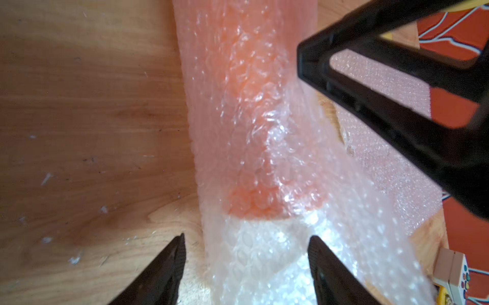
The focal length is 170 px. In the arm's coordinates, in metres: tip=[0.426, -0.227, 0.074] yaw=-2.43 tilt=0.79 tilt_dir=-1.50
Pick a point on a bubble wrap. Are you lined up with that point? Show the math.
Bubble wrap: at (413, 193)
Going straight down, the gripper lands at: (213, 222)
Offset right in the image ≈ 0.411 m
Offset up in the image ≈ -0.001 m
Image right, in the arm's axes = (cos(yaw), sin(yaw)) = (cos(-2.43), sin(-2.43)) = (-0.757, -0.653)
Image up, in the arm's axes = (-sin(yaw), cos(yaw)) = (0.653, -0.757)
Move = offset right × image right + offset up × image up = 0.411 × (-0.757, -0.653) + (-0.001) × (0.653, -0.757) = (-0.312, -0.268) m
New position = tip + move = (0.426, -0.227) + (-0.312, -0.268) = (0.114, -0.495) m
Length of the move = √((-0.312)² + (-0.268)²) = 0.411 m
Lined up (within 0.02 m)? 0.411 ≥ 0.02, so no
